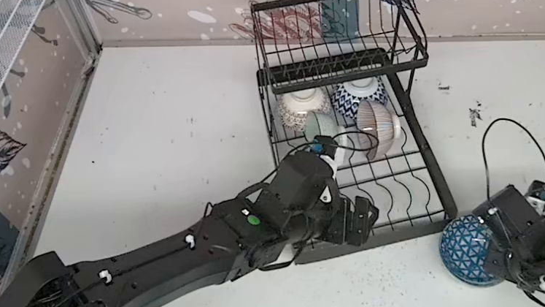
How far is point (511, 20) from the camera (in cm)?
123.2
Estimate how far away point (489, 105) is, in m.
1.12
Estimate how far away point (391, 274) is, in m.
0.89
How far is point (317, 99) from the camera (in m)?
1.04
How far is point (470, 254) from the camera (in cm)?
88.5
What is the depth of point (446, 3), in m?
1.21
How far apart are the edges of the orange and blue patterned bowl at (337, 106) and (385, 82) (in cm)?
10.9
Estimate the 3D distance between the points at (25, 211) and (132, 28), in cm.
45.8
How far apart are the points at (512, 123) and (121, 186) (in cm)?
70.5
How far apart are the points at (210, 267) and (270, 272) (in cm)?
15.7
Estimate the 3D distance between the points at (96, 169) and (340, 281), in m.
0.52
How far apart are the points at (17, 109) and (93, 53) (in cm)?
29.2
